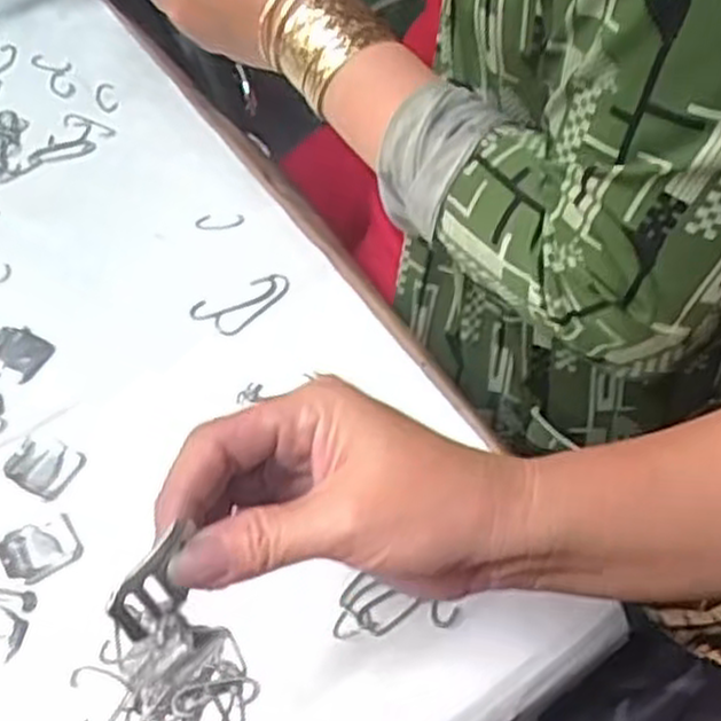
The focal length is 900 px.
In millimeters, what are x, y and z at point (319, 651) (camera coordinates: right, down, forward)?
(-18, 133, 430)

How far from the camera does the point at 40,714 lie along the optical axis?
1.408 ft

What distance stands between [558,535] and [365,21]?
0.292m

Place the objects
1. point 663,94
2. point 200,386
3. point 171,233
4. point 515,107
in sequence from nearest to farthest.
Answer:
point 663,94 → point 515,107 → point 200,386 → point 171,233

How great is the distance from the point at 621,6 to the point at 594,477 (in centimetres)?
17.2

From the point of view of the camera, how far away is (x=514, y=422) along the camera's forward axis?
0.591 m

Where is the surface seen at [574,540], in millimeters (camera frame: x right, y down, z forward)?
(74, 61, 308)

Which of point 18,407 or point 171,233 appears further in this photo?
point 171,233

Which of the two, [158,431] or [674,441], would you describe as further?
[158,431]

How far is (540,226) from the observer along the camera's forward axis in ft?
1.275

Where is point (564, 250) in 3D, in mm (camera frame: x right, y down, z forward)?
(88, -47, 379)

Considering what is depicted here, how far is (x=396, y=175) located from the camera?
1.470ft

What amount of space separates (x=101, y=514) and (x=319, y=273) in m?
0.182

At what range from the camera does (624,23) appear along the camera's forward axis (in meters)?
0.319

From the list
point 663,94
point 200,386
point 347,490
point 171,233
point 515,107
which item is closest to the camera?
point 347,490

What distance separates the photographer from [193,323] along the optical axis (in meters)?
0.546

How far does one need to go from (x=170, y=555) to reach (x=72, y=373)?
0.912 ft

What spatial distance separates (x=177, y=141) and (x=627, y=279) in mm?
384

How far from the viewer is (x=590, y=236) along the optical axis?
0.367 m

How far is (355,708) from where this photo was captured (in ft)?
1.371

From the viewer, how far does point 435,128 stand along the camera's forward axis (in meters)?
0.433

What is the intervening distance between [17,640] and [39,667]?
19mm

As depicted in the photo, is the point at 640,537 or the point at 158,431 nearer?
the point at 640,537
